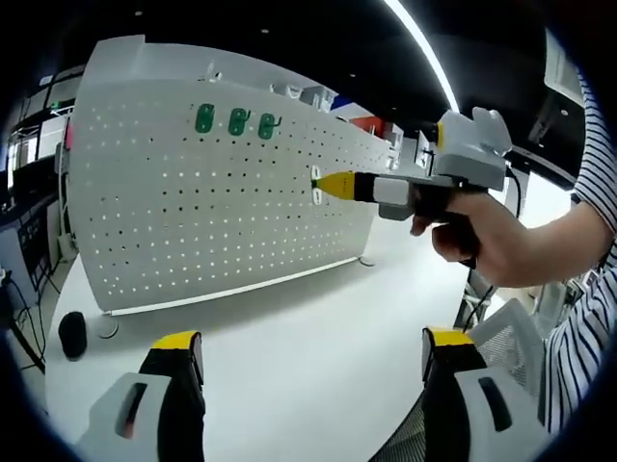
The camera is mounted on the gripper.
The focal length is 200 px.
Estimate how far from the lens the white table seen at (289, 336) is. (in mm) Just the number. 310
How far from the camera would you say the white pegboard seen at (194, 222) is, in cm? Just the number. 28.2
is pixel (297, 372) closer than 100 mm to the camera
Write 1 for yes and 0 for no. 0
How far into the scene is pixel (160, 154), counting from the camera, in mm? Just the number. 207
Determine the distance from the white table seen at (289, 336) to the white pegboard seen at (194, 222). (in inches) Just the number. 9.4
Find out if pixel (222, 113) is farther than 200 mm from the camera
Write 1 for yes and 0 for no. 1
